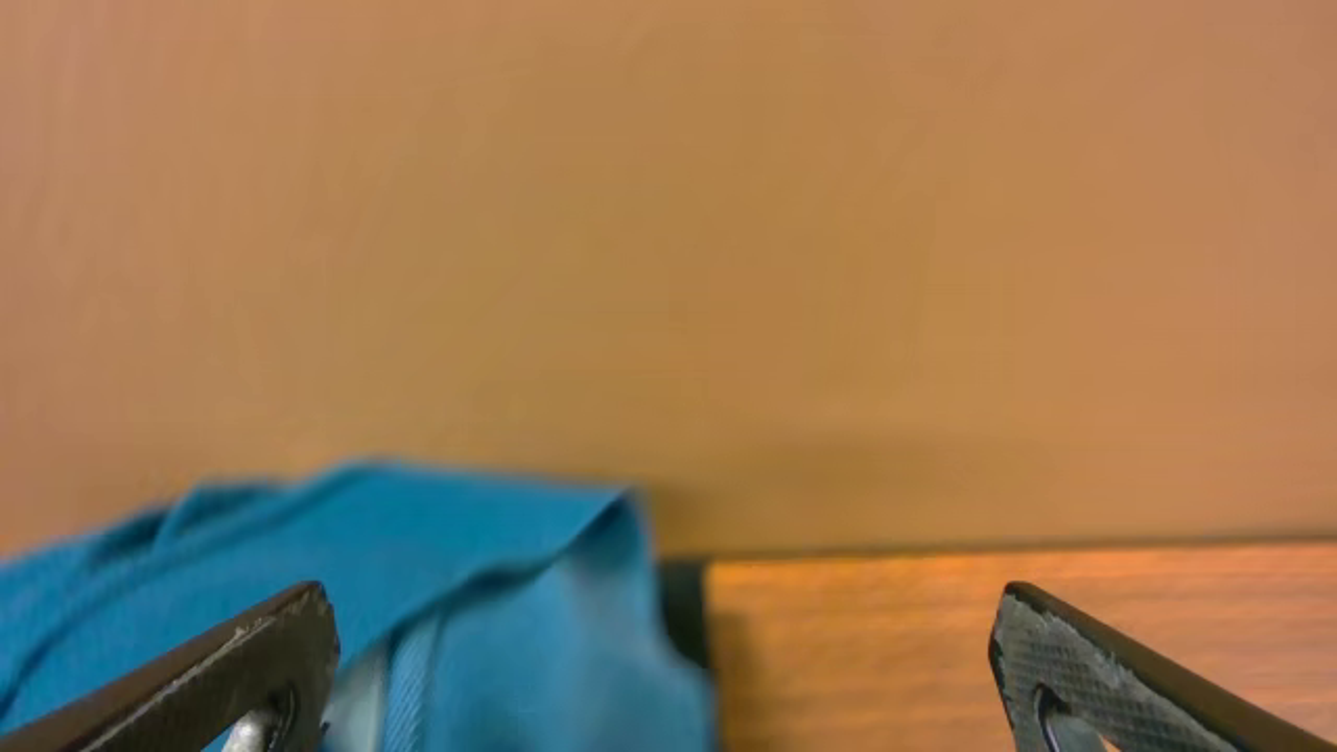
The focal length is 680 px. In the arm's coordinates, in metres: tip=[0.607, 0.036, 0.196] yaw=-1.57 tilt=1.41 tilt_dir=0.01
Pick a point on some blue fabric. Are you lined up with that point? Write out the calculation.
Blue fabric: pixel (485, 571)
Spot straight below the gripper: below the image
Error right in the image: about -0.066 m
Error up in the image: about 0.098 m
Image right, in the arm's axes = (cos(yaw), sin(yaw)) = (cos(-1.57), sin(-1.57)) = (0.001, -1.000)
Image up, in the arm's axes = (-sin(yaw), cos(yaw)) = (1.000, 0.001)
Move = error right * image right + error up * image up = -0.066 * (0.001, -1.000) + 0.098 * (1.000, 0.001) = (0.098, 0.066) m
New position = tip + move = (0.607, 0.036) + (0.098, 0.066) = (0.705, 0.102) m
Length of the move = sqrt(0.098^2 + 0.066^2) = 0.118 m
Lined up (within 0.02 m)? 0.118 >= 0.02, so no
